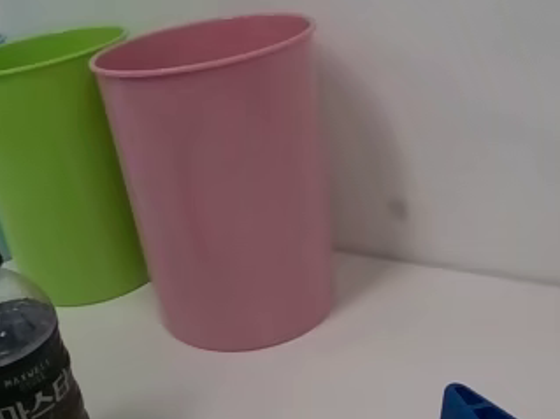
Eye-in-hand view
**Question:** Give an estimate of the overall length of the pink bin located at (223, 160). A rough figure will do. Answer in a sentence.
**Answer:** Judging from the image, the pink bin located at (223, 160) is about 27 cm long.

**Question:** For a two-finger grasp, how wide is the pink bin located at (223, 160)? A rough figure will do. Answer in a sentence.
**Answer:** From the image, the width of the pink bin located at (223, 160) is estimated at 15 cm.

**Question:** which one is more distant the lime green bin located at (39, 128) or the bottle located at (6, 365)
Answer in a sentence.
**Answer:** Between the lime green bin located at (39, 128) and the bottle located at (6, 365), the more distant from the lens is the lime green bin.

